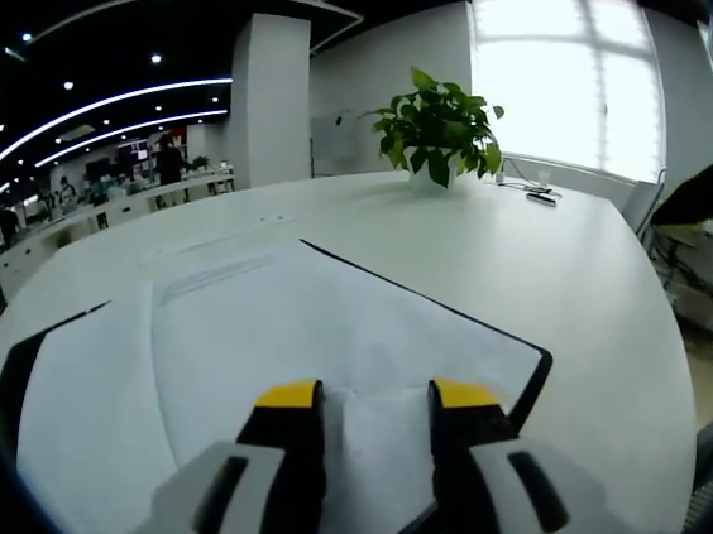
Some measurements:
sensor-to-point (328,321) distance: 165 millimeters
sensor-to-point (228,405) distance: 104 millimeters
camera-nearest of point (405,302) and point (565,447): point (565,447)
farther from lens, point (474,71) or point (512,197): point (474,71)
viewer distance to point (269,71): 2093 millimeters
